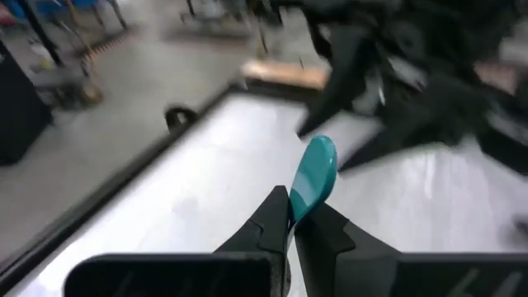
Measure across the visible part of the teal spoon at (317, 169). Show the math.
Actual span ≈ 2.6 cm
Opposite edges: (300, 220), (329, 138)
Apparent span = √((329 - 300)² + (220 - 138)²) = 87 px
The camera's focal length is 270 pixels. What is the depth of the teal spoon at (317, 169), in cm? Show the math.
Distance from the camera = focal length · actual span / apparent span = 270 · 2.6 / 87 = 8.1 cm
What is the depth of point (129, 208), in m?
0.404
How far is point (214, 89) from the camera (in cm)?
265.2
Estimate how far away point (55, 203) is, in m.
1.626
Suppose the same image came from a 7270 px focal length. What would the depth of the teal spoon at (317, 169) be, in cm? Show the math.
Distance from the camera = focal length · actual span / apparent span = 7270 · 2.6 / 87 = 217.3 cm
